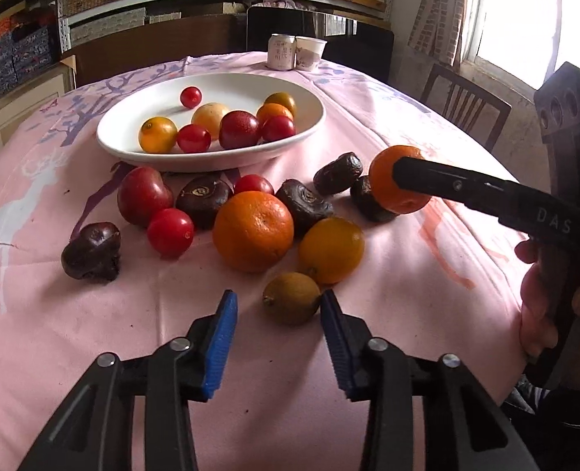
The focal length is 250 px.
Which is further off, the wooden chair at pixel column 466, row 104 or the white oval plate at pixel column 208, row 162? the wooden chair
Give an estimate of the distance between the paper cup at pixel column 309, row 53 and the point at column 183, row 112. 38.2 cm
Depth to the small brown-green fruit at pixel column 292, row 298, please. 11.6 cm
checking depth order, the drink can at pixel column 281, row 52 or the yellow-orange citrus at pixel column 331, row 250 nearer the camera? the yellow-orange citrus
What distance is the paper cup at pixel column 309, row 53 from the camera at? 47.8 cm
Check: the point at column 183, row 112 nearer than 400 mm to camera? yes
